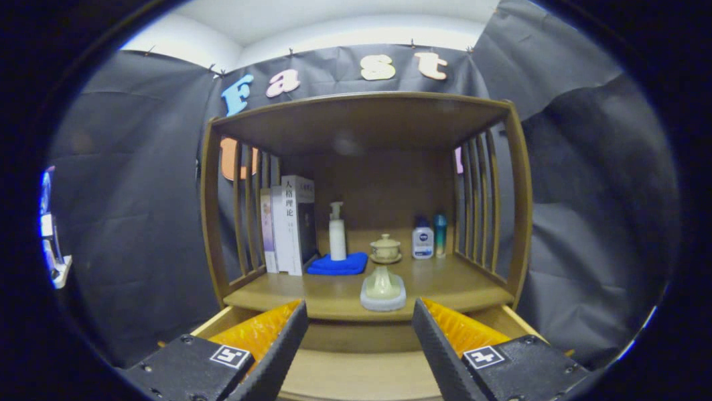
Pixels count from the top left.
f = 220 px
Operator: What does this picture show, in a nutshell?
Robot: It shows a gripper's view of a wooden shelf unit holding books, bottles, a blue cloth and a lidded vessel against a black backdrop.
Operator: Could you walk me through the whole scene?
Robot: A wooden shelf unit with slatted sides stands in front of black sheeting, with colorful letters stuck up above it. On the shelf are some upright books, a white pump bottle by a blue cloth, a lidded cup-like vessel, and a couple of small bottles. Two dark gripper fingers with orange inner surfaces reach in from the bottom of the view.
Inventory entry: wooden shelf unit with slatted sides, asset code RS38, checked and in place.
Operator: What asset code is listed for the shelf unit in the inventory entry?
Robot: The asset code listed is RS38.
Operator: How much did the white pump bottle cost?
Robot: The photo doesn't show what the pump bottle cost, so I can't tell.
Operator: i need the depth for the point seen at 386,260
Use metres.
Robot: 0.549
